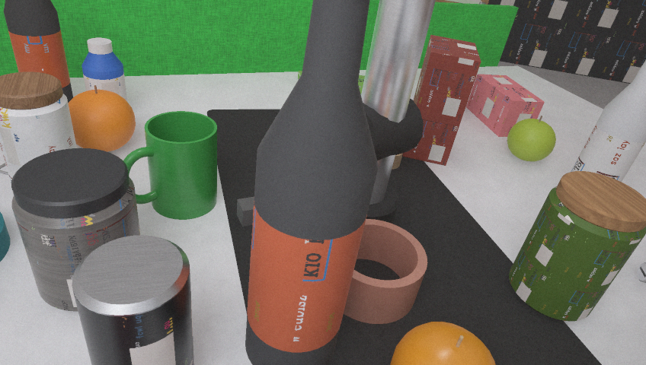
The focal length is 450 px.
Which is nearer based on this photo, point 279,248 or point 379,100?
point 279,248

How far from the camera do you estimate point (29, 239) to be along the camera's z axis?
336 mm

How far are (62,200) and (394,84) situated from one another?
295 mm

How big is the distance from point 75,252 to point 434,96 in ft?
1.562

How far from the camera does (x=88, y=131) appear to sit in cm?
53.8

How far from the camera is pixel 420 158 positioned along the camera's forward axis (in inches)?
26.61

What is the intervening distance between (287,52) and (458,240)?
613 millimetres

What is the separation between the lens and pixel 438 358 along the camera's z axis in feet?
1.008

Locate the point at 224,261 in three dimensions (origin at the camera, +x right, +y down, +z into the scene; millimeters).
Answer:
(-100, 80, 453)

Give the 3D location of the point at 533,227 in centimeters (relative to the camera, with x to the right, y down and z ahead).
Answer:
(20.9, 4.5, 44.4)

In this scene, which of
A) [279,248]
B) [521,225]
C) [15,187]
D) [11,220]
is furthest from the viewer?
[521,225]

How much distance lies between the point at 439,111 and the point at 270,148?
1.405 feet

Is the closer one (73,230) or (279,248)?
(279,248)

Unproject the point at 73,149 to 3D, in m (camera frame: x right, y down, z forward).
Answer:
(-0.209, -0.028, 0.375)

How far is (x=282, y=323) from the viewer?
1.028ft

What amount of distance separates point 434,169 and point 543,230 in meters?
0.252

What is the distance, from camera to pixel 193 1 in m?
0.839

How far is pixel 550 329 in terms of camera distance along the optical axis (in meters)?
0.434

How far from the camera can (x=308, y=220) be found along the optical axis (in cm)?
26.1

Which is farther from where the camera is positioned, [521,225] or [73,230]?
[521,225]

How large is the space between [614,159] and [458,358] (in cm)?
41.1

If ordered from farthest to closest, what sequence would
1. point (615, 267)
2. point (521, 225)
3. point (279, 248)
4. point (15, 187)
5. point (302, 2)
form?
point (302, 2), point (521, 225), point (615, 267), point (15, 187), point (279, 248)

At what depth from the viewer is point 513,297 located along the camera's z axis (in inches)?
18.24
